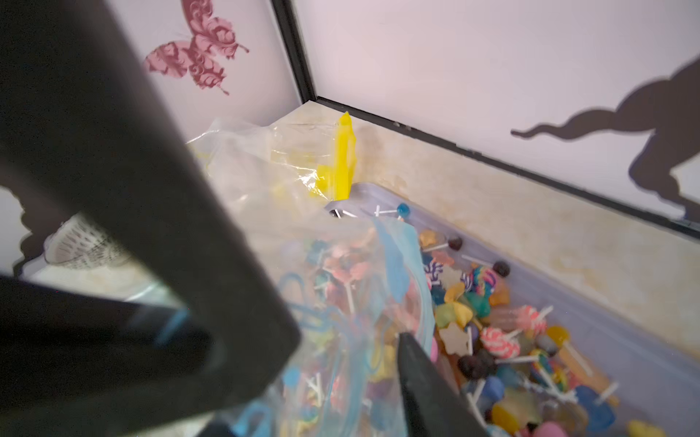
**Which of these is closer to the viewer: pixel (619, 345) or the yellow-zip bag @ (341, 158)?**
That's pixel (619, 345).

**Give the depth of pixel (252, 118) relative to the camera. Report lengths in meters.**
Approximately 0.575 m.

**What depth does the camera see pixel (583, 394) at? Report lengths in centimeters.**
Somewhere near 17.0 cm.

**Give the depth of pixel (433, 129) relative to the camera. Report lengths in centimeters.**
Roughly 42.0 cm.

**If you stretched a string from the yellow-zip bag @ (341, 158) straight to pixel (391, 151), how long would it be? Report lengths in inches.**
That's roughly 4.5 in.

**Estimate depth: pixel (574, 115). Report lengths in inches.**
It's 10.9 in away.

